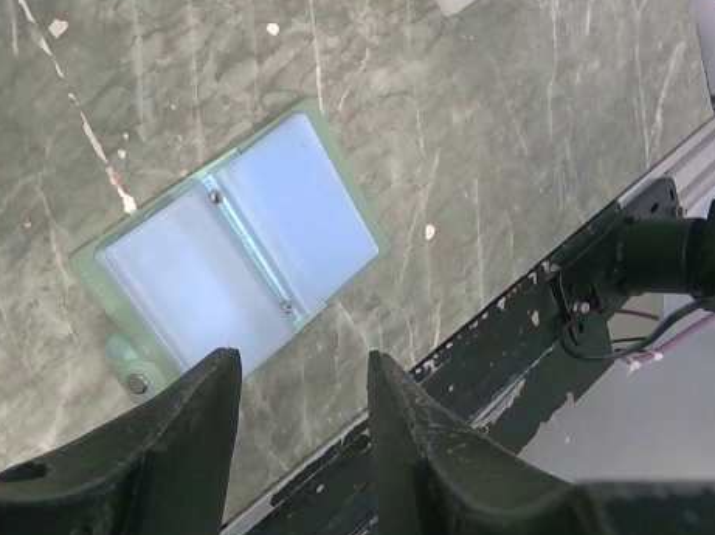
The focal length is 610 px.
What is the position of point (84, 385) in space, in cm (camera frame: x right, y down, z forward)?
(-12.7, 5.5, 27.4)

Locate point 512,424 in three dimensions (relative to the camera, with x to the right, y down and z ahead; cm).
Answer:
(11.5, 11.7, 45.5)

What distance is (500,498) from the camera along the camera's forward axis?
2.59 inches

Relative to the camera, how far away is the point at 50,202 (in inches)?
10.43

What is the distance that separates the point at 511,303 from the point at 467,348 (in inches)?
2.18

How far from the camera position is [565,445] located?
0.500 meters

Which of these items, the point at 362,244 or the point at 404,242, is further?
the point at 404,242

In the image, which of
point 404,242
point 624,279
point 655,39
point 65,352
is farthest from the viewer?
point 655,39

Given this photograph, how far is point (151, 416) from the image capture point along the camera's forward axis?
3.94 inches

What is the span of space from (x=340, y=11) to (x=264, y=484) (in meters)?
0.276

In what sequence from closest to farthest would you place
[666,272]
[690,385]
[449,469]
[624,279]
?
[449,469], [666,272], [624,279], [690,385]

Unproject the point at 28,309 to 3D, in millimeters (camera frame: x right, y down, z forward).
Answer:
(-145, 18, 260)

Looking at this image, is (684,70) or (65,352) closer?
(65,352)

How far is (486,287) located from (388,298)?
0.303 ft

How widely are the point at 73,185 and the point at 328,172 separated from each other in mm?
134

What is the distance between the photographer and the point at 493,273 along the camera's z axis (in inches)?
17.60

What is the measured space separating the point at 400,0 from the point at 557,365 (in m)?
0.296

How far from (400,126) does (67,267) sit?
219 mm

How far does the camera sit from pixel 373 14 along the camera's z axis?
37.6 centimetres

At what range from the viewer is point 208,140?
0.311 metres

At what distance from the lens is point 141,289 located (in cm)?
27.9

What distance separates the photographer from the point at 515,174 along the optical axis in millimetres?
460

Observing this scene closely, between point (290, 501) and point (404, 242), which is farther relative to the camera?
point (404, 242)
